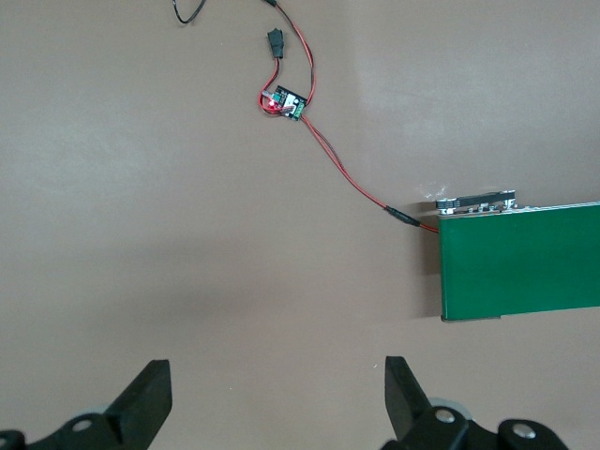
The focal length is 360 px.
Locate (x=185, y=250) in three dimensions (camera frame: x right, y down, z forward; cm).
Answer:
(-18.9, 3.5, 58.3)

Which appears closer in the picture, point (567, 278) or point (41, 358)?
point (567, 278)

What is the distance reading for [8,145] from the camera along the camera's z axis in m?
0.560

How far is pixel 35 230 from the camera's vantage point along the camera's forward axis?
0.582 metres

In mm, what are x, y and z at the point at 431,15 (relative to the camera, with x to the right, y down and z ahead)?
(186, -308, 520)

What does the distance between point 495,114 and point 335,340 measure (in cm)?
43.2

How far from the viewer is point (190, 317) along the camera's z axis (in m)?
0.601

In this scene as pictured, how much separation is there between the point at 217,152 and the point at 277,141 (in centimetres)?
9.4

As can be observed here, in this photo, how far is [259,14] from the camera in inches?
20.62

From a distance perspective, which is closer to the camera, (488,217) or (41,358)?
(488,217)

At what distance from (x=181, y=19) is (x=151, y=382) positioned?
1.804 ft

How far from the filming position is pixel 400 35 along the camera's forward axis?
52.5 cm

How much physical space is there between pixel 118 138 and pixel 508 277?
24.07 inches

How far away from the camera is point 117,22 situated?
528mm

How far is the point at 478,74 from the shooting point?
53.2cm

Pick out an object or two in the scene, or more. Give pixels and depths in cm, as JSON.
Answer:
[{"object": "long dark-green conveyor belt", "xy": [520, 262], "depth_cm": 50.4}, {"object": "small circuit board", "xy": [286, 100], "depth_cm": 53.2}]

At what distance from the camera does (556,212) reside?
0.491 meters
